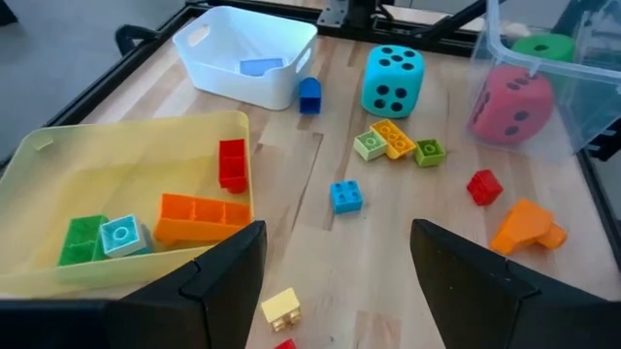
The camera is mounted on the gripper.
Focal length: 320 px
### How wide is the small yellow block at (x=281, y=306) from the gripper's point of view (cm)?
3.1

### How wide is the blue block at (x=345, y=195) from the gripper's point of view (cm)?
3.7

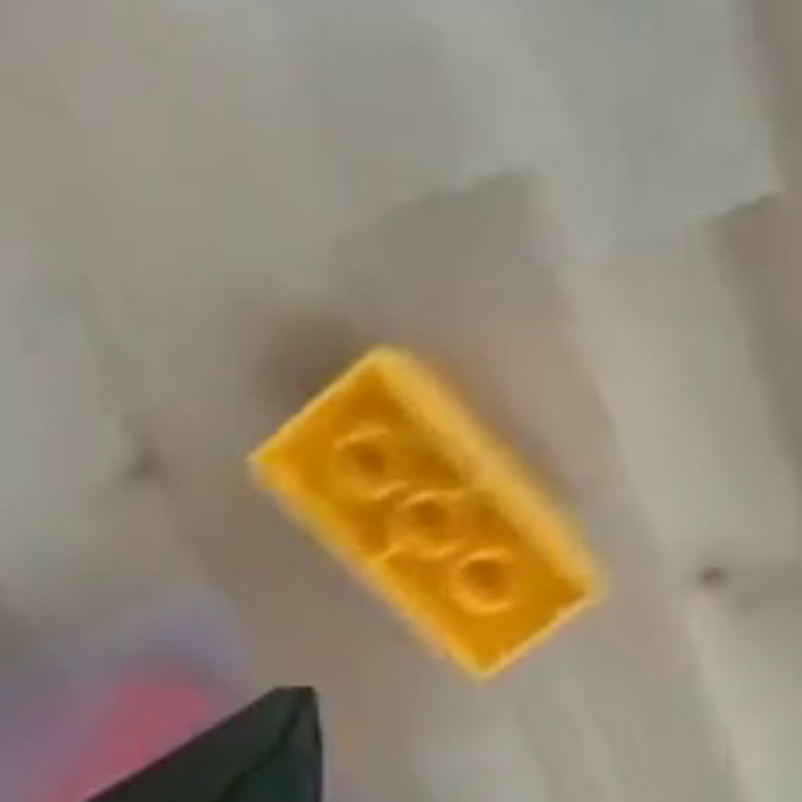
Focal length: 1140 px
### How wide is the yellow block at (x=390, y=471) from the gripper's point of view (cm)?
3.6

